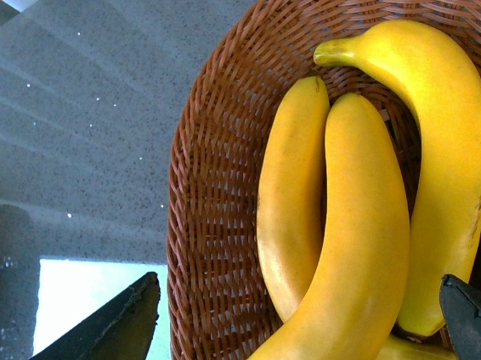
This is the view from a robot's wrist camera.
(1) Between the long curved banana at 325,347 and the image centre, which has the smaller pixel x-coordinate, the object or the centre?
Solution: The centre.
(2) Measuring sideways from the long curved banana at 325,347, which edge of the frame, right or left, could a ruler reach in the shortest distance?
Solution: Right.
